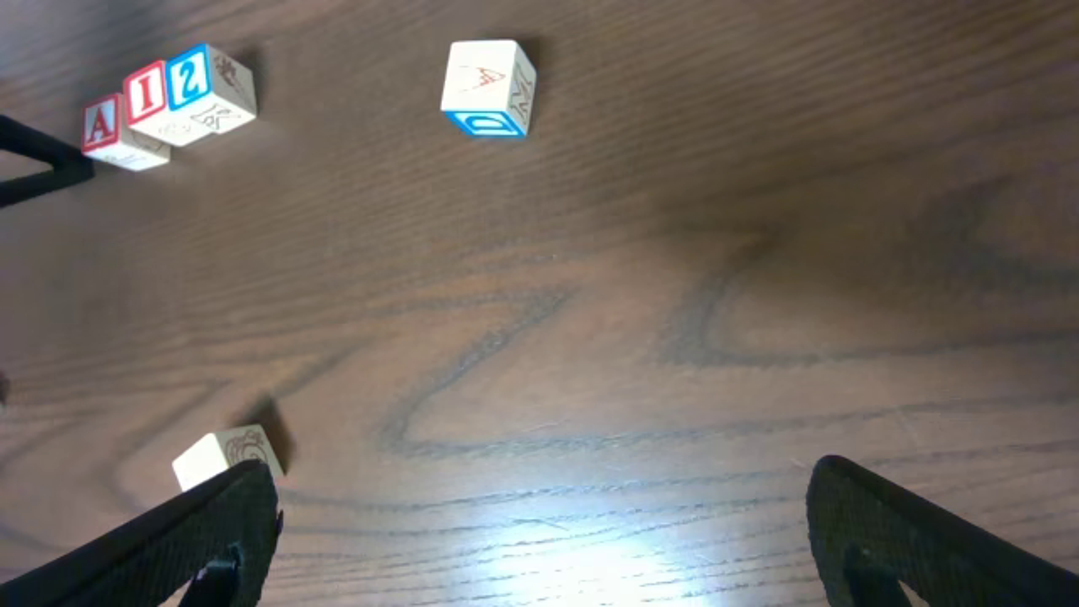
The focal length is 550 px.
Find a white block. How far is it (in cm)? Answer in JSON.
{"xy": [489, 91], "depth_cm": 22.3}
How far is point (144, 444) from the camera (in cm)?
30.4
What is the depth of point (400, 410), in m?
0.25
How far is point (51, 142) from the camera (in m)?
0.29
